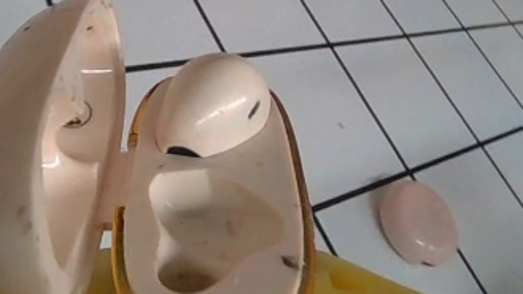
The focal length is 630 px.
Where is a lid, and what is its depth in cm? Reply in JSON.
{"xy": [32, 148], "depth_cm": 6.1}
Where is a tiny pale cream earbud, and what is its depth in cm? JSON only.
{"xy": [216, 104], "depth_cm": 8.6}
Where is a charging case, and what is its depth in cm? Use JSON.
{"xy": [213, 231], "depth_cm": 7.6}
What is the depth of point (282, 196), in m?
0.077
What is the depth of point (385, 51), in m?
0.473
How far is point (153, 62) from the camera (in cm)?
34.1
